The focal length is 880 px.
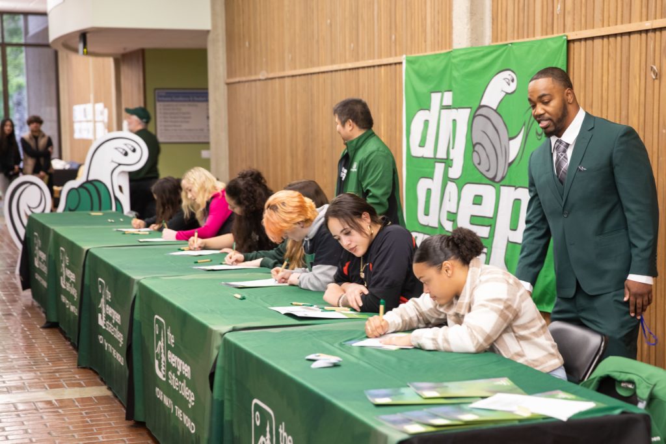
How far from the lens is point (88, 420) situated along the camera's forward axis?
15.4 feet

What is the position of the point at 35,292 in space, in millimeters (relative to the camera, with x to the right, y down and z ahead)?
(-2651, 626, 7840)

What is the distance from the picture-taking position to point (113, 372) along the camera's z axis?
503cm

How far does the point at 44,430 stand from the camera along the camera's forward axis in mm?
4547

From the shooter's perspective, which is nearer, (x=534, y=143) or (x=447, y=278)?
(x=447, y=278)

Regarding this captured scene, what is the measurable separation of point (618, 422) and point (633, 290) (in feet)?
3.86

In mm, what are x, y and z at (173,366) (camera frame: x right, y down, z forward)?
(-692, 628, 3826)

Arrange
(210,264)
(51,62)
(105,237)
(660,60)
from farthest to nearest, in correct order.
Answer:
(51,62) > (105,237) > (210,264) > (660,60)

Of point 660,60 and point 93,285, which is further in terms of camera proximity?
point 93,285

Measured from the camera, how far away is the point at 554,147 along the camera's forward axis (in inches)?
139

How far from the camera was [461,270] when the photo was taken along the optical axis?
290 cm

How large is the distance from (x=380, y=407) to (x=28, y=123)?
13.4m

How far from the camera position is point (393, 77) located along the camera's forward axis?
696 cm

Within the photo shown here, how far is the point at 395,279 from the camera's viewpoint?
11.6 ft

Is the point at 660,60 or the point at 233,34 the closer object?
the point at 660,60

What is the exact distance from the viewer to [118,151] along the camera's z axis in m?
8.96

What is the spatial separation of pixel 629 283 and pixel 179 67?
11.3m

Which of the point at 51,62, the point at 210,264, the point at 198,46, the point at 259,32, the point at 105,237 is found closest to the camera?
the point at 210,264

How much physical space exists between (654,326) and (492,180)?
149 cm

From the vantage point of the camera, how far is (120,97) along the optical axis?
15508 millimetres

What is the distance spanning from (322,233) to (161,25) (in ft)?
23.1

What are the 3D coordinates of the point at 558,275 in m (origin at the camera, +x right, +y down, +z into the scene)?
(0.92, 0.22, 3.58)

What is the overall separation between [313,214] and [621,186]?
4.94 feet
